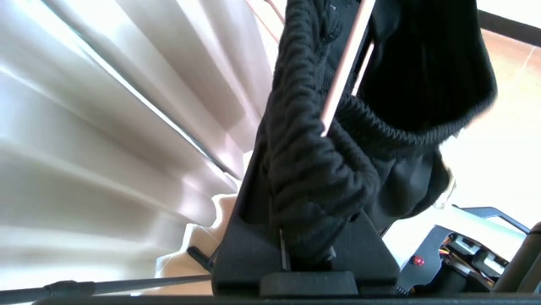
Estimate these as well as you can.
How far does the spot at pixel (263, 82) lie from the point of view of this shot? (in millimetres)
1121

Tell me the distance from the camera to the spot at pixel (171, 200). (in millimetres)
970

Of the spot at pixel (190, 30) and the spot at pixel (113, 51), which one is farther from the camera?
spot at pixel (190, 30)

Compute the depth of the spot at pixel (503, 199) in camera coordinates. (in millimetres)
1113

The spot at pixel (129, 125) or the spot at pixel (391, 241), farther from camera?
spot at pixel (391, 241)

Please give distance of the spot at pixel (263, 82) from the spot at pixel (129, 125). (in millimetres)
574

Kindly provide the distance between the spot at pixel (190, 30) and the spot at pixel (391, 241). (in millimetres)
883

